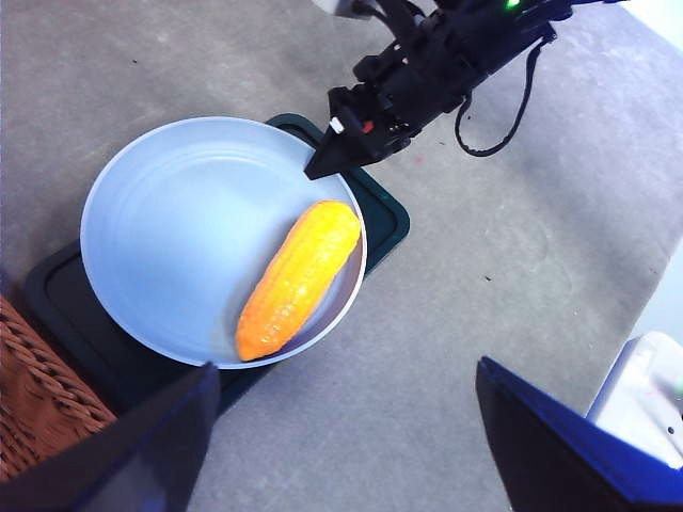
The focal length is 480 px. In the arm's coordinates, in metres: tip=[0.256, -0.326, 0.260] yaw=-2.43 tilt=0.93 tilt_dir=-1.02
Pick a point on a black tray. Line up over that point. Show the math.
Black tray: at (124, 372)
Going straight down, the gripper lands at: (280, 486)
Error right in the picture ≈ -0.109 m
Error up in the picture ≈ 0.066 m
Picture right, in the arm's axes = (cos(yaw), sin(yaw)) = (cos(-2.43), sin(-2.43)) = (-0.757, -0.653)
Picture up, in the arm's axes = (-sin(yaw), cos(yaw)) = (0.653, -0.757)
Move = error right × picture right + error up × picture up = -0.109 × (-0.757, -0.653) + 0.066 × (0.653, -0.757) = (0.126, 0.021) m
Goal = tip + move = (0.256, -0.326) + (0.126, 0.021) = (0.382, -0.305) m
Length of the move = √(0.126² + 0.021²) = 0.128 m
Lined up before the move (within 0.02 m)? 0.128 ≥ 0.02, so no
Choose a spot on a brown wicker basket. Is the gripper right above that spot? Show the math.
Brown wicker basket: at (50, 411)
Going straight down, the gripper lands at: (280, 486)
Error right in the picture ≈ -0.133 m
Error up in the picture ≈ 0.031 m
Picture right, in the arm's axes = (cos(yaw), sin(yaw)) = (cos(-2.43), sin(-2.43)) = (-0.757, -0.653)
Picture up, in the arm's axes = (-sin(yaw), cos(yaw)) = (0.653, -0.757)
Move = error right × picture right + error up × picture up = -0.133 × (-0.757, -0.653) + 0.031 × (0.653, -0.757) = (0.121, 0.063) m
Goal = tip + move = (0.256, -0.326) + (0.121, 0.063) = (0.377, -0.263) m
Length of the move = √(0.121² + 0.063²) = 0.136 m
Lined up (within 0.02 m)? 0.136 ≥ 0.02, so no
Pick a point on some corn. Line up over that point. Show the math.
Corn: at (321, 240)
Going straight down, the gripper lands at: (280, 486)
Error right in the picture ≈ 0.014 m
Error up in the picture ≈ 0.154 m
Picture right, in the arm's axes = (cos(yaw), sin(yaw)) = (cos(-2.43), sin(-2.43)) = (-0.757, -0.653)
Picture up, in the arm's axes = (-sin(yaw), cos(yaw)) = (0.653, -0.757)
Move = error right × picture right + error up × picture up = 0.014 × (-0.757, -0.653) + 0.154 × (0.653, -0.757) = (0.090, -0.126) m
Goal = tip + move = (0.256, -0.326) + (0.090, -0.126) = (0.346, -0.452) m
Length of the move = √(0.090² + (-0.126)²) = 0.155 m
Lined up before the move (within 0.02 m)? 0.155 ≥ 0.02, so no
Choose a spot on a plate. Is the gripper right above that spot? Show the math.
Plate: at (190, 210)
Going straight down, the gripper lands at: (280, 486)
Error right in the picture ≈ -0.086 m
Error up in the picture ≈ 0.194 m
Picture right, in the arm's axes = (cos(yaw), sin(yaw)) = (cos(-2.43), sin(-2.43)) = (-0.757, -0.653)
Picture up, in the arm's axes = (-sin(yaw), cos(yaw)) = (0.653, -0.757)
Move = error right × picture right + error up × picture up = -0.086 × (-0.757, -0.653) + 0.194 × (0.653, -0.757) = (0.192, -0.091) m
Goal = tip + move = (0.256, -0.326) + (0.192, -0.091) = (0.448, -0.417) m
Length of the move = √(0.192² + (-0.091)²) = 0.212 m
Lined up (within 0.02 m)? 0.212 ≥ 0.02, so no
